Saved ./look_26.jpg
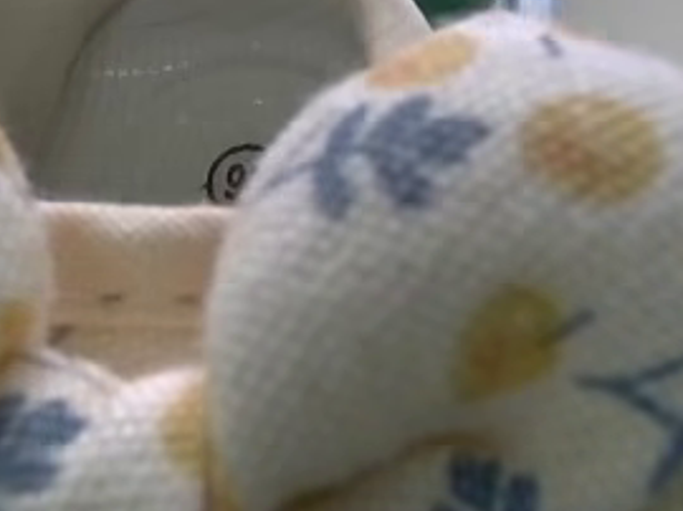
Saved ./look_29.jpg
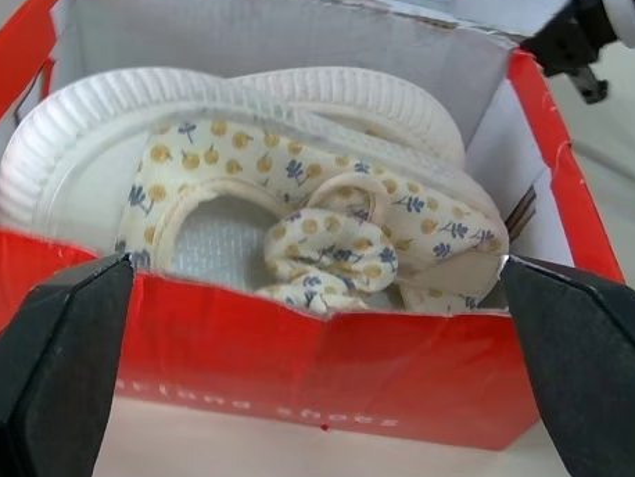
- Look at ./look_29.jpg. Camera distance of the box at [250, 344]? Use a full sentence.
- Measured from the camera, the box at [250, 344] is 14.5 cm away.
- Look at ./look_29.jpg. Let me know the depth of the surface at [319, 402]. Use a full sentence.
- The surface at [319, 402] appears at a camera distance of 16.9 cm.
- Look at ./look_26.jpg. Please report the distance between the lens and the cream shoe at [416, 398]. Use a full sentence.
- The distance from the camera to the cream shoe at [416, 398] is 5.8 cm.
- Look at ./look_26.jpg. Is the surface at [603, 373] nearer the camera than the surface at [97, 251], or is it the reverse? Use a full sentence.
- Of the surface at [603, 373] and the surface at [97, 251], the camera is closer to the surface at [603, 373].
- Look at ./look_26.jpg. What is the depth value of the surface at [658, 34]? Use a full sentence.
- From the lens, the surface at [658, 34] is about 21.8 cm away.
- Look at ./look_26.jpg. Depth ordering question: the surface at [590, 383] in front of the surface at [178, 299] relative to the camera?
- yes
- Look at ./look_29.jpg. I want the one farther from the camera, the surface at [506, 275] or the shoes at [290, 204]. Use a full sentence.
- Out of the surface at [506, 275] and the shoes at [290, 204], the one further from the camera is the shoes at [290, 204].
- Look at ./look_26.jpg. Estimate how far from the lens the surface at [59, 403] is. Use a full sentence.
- The distance from the camera to the surface at [59, 403] is 6.4 cm.
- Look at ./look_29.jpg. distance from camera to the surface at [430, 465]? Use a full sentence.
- In camera coordinates, the surface at [430, 465] has a depth of 17.8 cm.
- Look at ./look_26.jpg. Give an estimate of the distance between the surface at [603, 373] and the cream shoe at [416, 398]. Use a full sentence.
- Measured point to point, the surface at [603, 373] and the cream shoe at [416, 398] are 1.1 cm apart.
